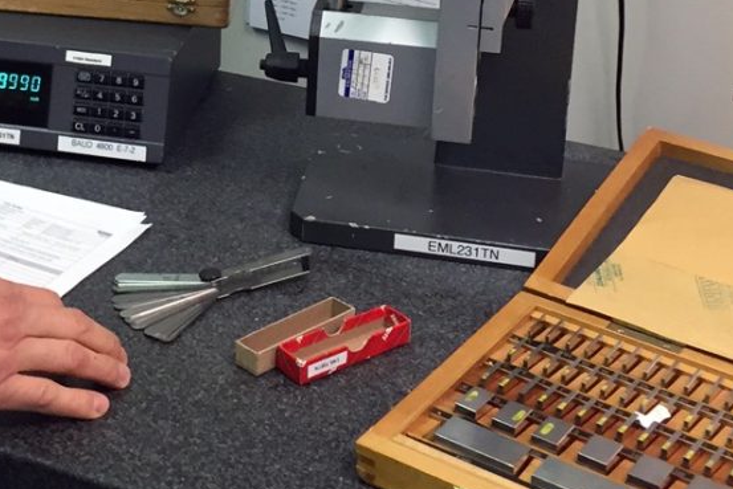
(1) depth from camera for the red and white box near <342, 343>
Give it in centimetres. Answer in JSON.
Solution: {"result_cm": 139.8}
